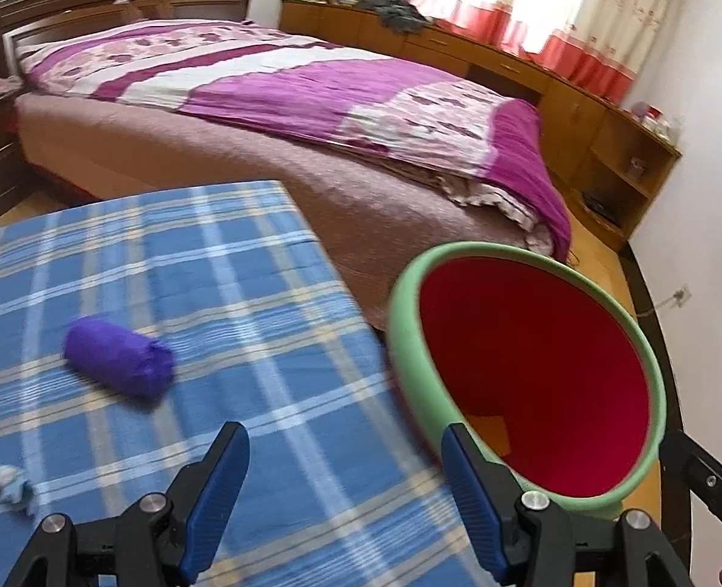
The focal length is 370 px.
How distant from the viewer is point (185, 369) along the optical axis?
19.7cm

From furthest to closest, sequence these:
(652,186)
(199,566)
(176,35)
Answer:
(652,186) > (176,35) > (199,566)

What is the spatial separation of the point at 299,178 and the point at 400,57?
2.520m

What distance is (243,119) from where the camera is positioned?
0.717m

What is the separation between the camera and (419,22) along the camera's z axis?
7.580ft

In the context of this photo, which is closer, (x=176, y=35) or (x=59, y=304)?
(x=59, y=304)

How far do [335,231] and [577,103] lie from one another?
8.058 ft

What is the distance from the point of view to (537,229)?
1.981 feet

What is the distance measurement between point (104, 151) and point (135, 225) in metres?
0.806

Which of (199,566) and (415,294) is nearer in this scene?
(199,566)

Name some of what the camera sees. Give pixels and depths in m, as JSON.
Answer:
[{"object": "purple wad", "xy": [119, 356], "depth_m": 0.166}]

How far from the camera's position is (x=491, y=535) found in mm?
64

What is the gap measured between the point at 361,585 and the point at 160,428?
0.130 meters

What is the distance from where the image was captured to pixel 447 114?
3.146ft

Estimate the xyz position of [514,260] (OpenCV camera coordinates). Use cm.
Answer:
(14.5, -3.4, 33.1)

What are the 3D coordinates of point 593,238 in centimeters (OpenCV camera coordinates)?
(144.8, -37.8, 197.9)

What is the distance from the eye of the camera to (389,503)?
0.169 meters

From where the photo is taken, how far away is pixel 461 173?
621 millimetres
